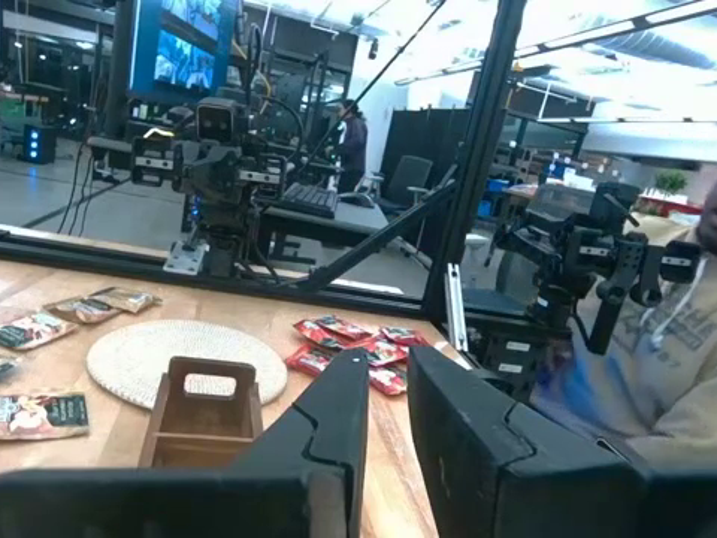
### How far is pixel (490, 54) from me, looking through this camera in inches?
Pixel (490, 54) lies at roughly 29.4in from the camera.

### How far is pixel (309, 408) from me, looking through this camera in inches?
Pixel (309, 408) lies at roughly 2.9in from the camera.

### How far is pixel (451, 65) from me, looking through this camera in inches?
Pixel (451, 65) lies at roughly 177.0in from the camera.

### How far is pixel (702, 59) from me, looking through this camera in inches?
Pixel (702, 59) lies at roughly 179.9in from the camera.

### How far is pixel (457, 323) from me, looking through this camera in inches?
Pixel (457, 323) lies at roughly 30.1in from the camera.

